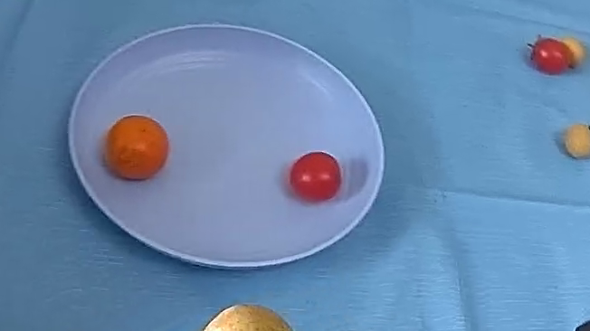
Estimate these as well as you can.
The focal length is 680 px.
Is the plate at <176, 61> closer to the right or left edge of the photo? Answer: Left.
Does dragging the plate at <176, 61> rightward take it away from the middle of the image? Answer: No.
